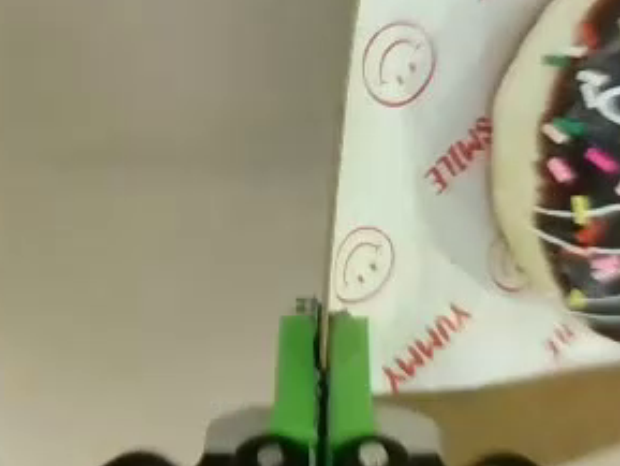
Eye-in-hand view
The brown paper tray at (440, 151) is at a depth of 16 centimetres.
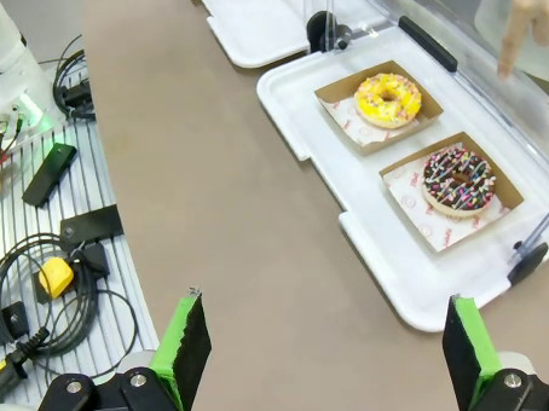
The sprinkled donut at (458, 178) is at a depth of 51 centimetres.
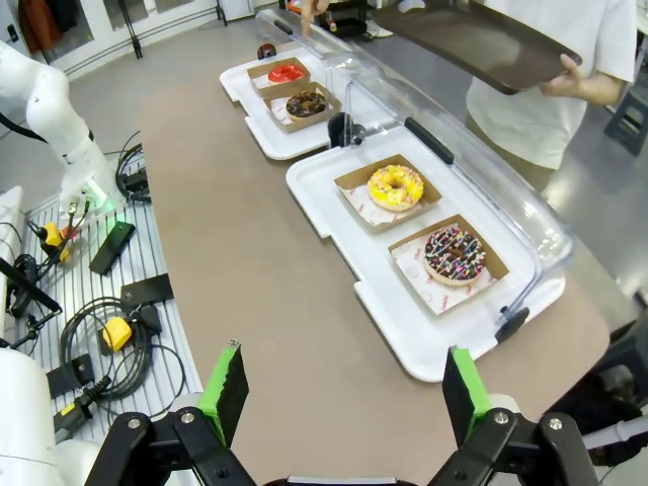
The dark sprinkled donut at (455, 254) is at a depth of 53 centimetres.
